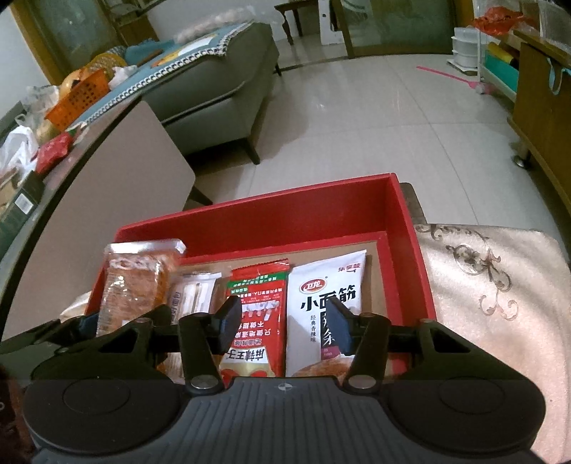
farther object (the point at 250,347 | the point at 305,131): the point at 305,131
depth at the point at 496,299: 16.6 centimeters
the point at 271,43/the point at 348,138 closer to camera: the point at 348,138
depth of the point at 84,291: 34.2 centimeters
